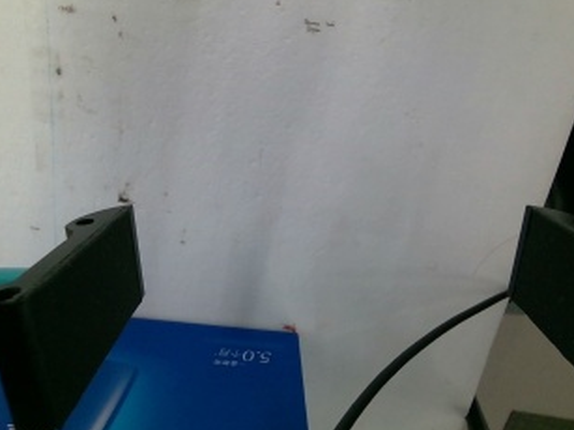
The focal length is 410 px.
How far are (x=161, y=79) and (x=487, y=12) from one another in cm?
18.1

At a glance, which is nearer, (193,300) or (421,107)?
(421,107)

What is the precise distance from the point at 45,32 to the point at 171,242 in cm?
13.3

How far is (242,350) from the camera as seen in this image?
0.254m

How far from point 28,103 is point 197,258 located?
0.425 feet

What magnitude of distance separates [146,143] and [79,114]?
0.039m

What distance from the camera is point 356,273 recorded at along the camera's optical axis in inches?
10.63

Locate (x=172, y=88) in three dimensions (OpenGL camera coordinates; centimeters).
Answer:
(-6.3, 7.0, -22.5)

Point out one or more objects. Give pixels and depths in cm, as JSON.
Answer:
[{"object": "blue box", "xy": [202, 382], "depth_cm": 22.3}]

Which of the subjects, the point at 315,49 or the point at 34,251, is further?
the point at 34,251

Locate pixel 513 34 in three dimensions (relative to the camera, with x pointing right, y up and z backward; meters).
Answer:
(0.126, 0.100, -0.222)

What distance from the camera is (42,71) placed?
219 millimetres

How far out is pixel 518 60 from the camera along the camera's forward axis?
8.94 inches

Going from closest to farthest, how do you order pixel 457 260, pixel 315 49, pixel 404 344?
pixel 315 49
pixel 457 260
pixel 404 344

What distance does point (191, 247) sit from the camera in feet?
0.848

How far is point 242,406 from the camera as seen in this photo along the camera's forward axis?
211 millimetres

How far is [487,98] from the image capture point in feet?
0.767

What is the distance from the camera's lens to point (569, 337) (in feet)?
0.275
